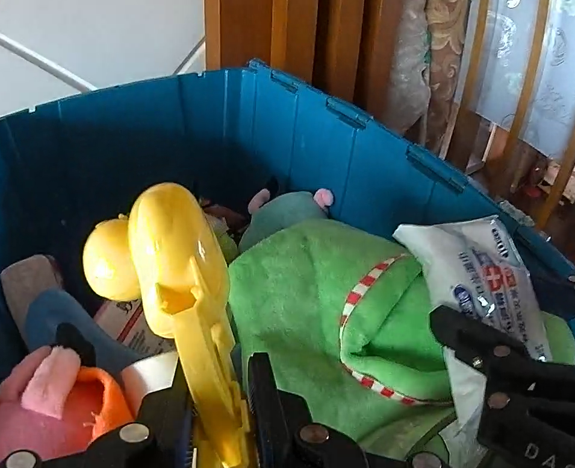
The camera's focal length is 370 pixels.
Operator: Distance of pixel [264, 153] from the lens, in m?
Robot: 0.489 meters
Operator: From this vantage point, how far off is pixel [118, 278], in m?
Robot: 0.114 meters
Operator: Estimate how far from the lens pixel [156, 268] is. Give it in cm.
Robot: 9.7 centimeters
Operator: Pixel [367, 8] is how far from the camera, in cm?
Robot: 72.4 centimeters
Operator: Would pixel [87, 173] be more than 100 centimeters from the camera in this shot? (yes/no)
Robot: no
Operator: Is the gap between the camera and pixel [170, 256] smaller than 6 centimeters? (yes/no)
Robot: no
